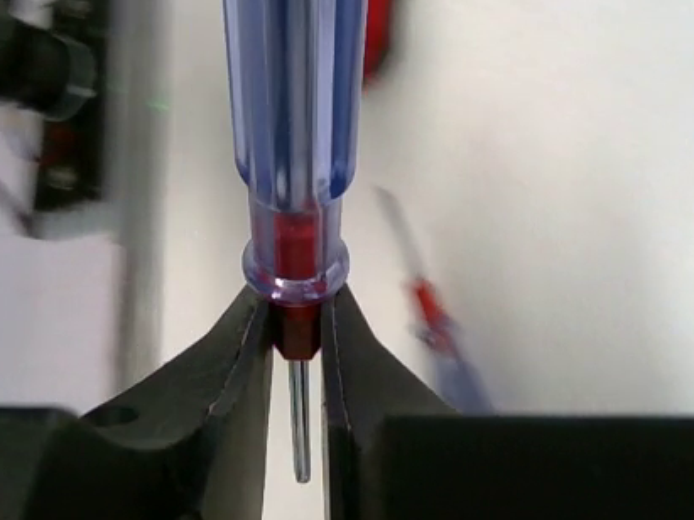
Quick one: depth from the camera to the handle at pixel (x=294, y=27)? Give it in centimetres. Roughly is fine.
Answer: 8 centimetres.
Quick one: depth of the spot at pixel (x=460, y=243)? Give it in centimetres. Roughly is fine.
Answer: 33 centimetres.
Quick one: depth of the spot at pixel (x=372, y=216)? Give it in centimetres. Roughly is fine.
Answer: 36 centimetres.
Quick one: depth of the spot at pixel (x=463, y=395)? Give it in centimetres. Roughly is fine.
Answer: 32 centimetres.
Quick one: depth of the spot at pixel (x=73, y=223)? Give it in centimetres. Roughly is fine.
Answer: 48 centimetres.
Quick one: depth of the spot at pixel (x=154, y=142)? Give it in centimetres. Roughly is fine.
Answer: 45 centimetres.
